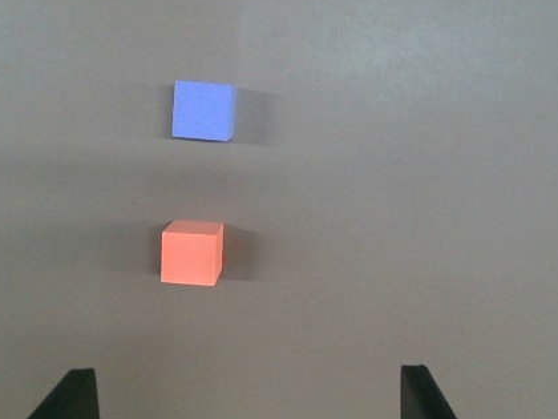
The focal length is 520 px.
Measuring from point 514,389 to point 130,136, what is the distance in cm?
58.4

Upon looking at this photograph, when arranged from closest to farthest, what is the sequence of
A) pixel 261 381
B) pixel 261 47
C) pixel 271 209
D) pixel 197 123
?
pixel 197 123 → pixel 261 47 → pixel 271 209 → pixel 261 381

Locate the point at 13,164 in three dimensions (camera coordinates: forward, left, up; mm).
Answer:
(633, 328, 56)

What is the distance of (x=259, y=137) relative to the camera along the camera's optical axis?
0.612 meters

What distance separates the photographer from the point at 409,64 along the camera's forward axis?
585 millimetres

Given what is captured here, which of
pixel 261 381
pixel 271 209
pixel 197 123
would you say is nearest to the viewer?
pixel 197 123

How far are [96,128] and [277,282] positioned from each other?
291 millimetres

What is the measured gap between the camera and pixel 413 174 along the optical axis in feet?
2.015

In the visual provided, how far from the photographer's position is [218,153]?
61.9 cm

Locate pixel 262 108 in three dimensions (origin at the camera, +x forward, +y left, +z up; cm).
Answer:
(60.4, 2.0, 12.0)

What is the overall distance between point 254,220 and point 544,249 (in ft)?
1.172

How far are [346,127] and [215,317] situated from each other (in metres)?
0.291

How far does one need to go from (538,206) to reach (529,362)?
0.204 metres

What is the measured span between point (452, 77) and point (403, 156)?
0.106 meters

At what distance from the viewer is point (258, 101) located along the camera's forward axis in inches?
23.74

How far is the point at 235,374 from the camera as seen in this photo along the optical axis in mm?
683

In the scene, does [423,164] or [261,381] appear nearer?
[423,164]

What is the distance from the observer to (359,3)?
57.3 cm

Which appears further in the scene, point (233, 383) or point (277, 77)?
point (233, 383)

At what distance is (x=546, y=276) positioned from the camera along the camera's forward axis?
0.634m

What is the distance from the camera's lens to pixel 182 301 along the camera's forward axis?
0.664m

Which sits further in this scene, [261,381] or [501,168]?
[261,381]

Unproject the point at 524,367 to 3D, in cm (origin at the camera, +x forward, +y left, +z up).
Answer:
(66.3, -31.5, -20.3)
